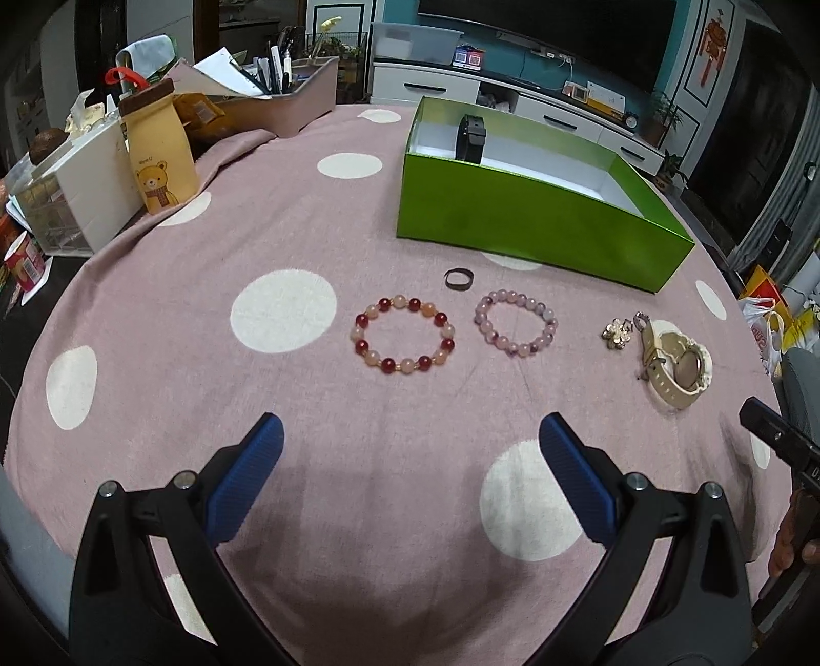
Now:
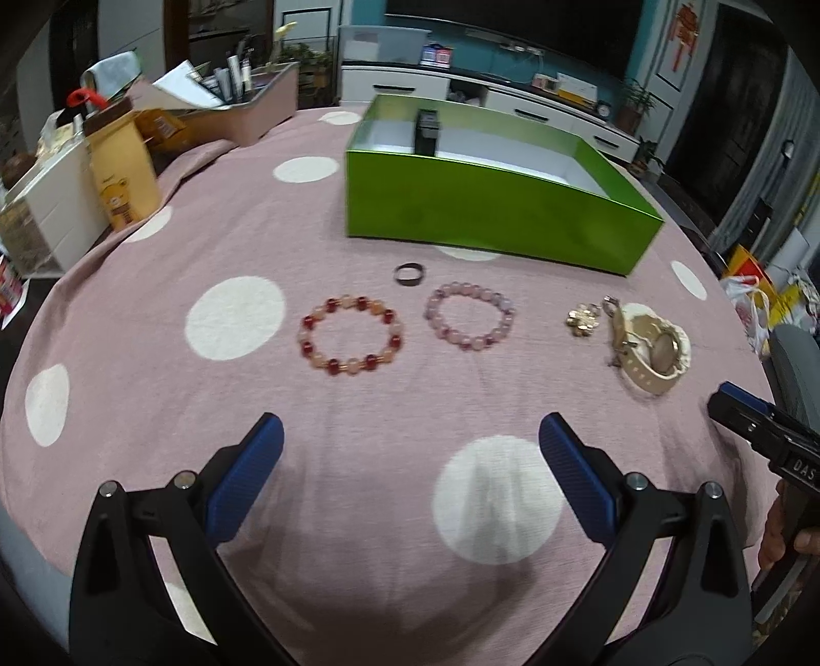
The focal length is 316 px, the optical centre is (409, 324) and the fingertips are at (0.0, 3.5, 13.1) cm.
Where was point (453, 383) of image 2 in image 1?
[500, 387]
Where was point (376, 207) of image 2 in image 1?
[425, 210]
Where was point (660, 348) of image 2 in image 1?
[684, 365]
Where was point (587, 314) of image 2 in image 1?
[621, 329]
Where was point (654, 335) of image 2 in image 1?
[679, 352]
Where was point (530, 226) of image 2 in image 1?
[572, 240]
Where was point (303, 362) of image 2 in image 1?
[357, 360]
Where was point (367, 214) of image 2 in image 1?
[416, 217]
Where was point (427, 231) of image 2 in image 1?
[473, 237]
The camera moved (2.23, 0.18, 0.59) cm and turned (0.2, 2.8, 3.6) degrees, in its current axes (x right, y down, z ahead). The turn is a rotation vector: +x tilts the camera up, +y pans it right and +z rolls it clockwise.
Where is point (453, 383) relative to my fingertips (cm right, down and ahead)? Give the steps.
In image 1: (500, 387)
Lens distortion: too large to triangulate
Estimated depth ≈ 17.4 cm
Right of the camera = (x − centre x) × depth / focal length = (453 − 409) × 17.4 / 316 = 2.4 cm
Down from the camera = (y − centre y) × depth / focal length = (383 − 324) × 17.4 / 316 = 3.2 cm
Offset = (right, down, depth) − fingertips = (2.4, 3.2, 17.4) − (0.0, 3.5, 13.1) = (2.4, -0.3, 4.3) cm
Is that point where the fingertips would close? no
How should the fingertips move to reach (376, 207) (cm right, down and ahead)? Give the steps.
In image 1: (425, 210)
Lens distortion: too large to triangulate
Estimated depth ≈ 21.6 cm
Right of the camera ≈ -2.4 cm
Down from the camera ≈ -8.5 cm
Offset = (right, down, depth) − fingertips = (-2.4, -8.5, 21.6) − (0.0, 3.5, 13.1) = (-2.4, -12.0, 8.5) cm
Is that point where the fingertips would close? no
